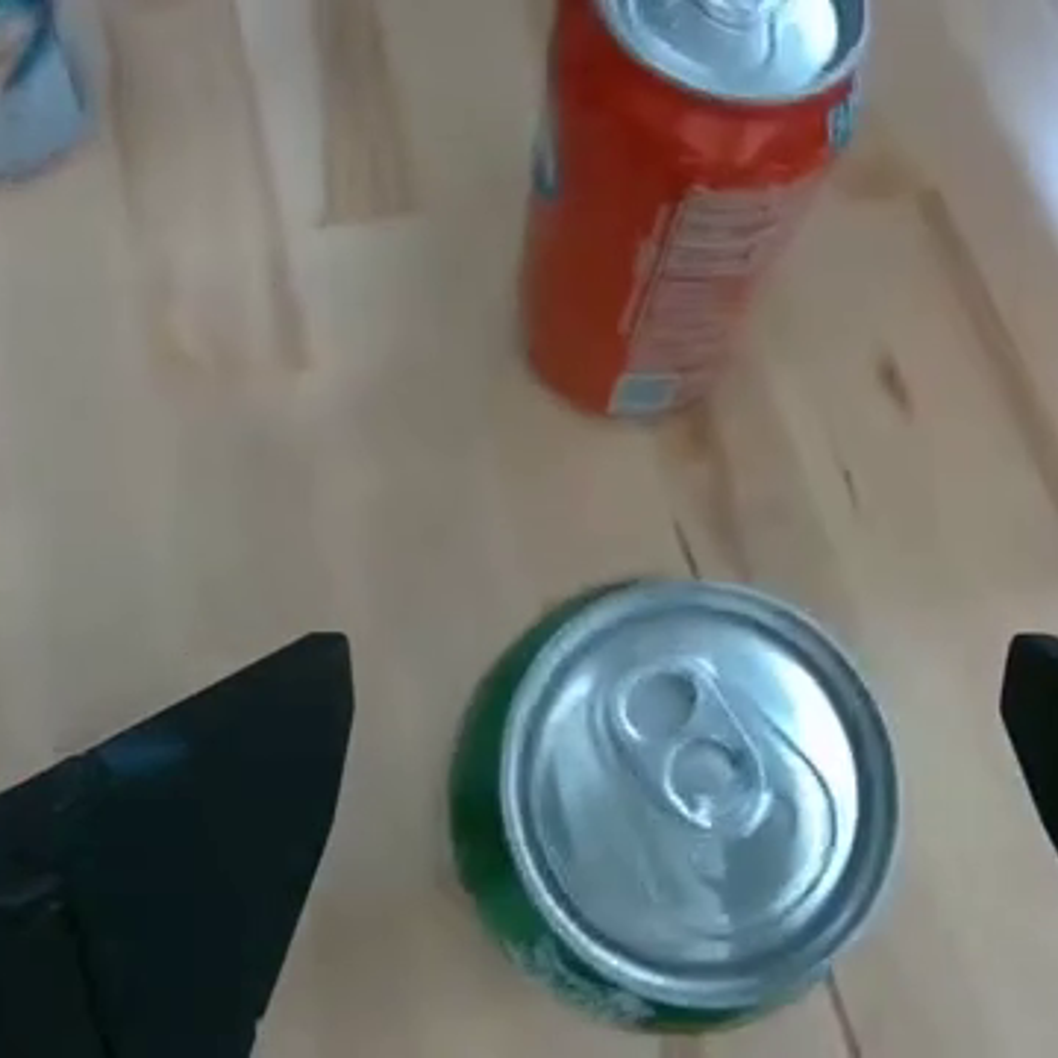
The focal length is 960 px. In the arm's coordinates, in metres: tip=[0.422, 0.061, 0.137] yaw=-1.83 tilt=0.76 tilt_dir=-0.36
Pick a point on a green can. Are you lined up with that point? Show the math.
Green can: pixel (677, 789)
Spot straight below the gripper: (679, 716)
Offset right in the image ≈ -0.001 m
Offset up in the image ≈ -0.009 m
Image right, in the arm's axes = (cos(yaw), sin(yaw)) = (cos(-1.83), sin(-1.83)) = (-0.256, -0.967)
Image up, in the arm's axes = (-sin(yaw), cos(yaw)) = (0.967, -0.256)
Move = offset right * image right + offset up * image up = -0.001 * (-0.256, -0.967) + (-0.009) * (0.967, -0.256) = (-0.008, 0.003) m
Goal = tip + move = (0.422, 0.061) + (-0.008, 0.003) = (0.414, 0.064) m
Length of the move = sqrt((-0.008)^2 + 0.003^2) = 0.009 m
Lined up (within 0.02 m)? 0.009 < 0.02, so yes
